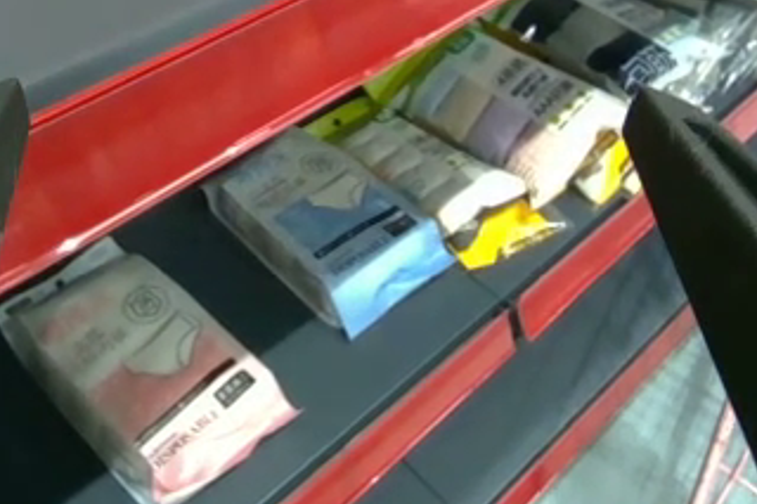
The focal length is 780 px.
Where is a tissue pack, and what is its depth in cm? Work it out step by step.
Pixel: (325, 223)
Edges: (278, 276), (377, 177)
Size in pixels = sqrt((377 - 278)**2 + (276 - 177)**2) = 140 px
True size ~ 12.8 cm
Depth = focal length * true size / size in pixels = 780 * 12.8 / 140 = 71.3 cm
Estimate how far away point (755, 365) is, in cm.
9.4
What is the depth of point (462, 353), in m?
0.647
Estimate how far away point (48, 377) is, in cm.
61.9
